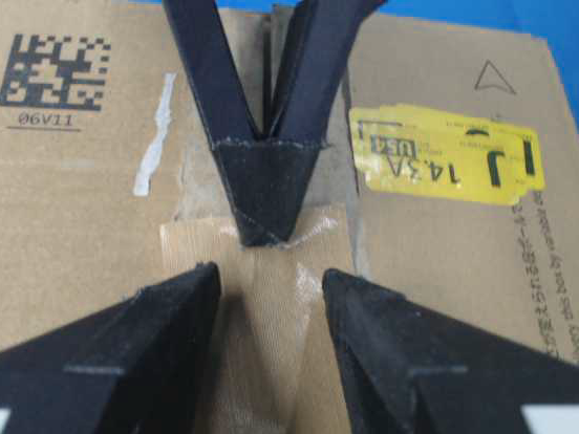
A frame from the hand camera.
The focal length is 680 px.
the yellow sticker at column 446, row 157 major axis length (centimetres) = 6.0
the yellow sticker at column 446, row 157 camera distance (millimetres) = 206
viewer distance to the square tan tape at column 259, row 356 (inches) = 6.3
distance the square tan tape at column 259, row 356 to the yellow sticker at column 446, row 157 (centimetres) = 8.9
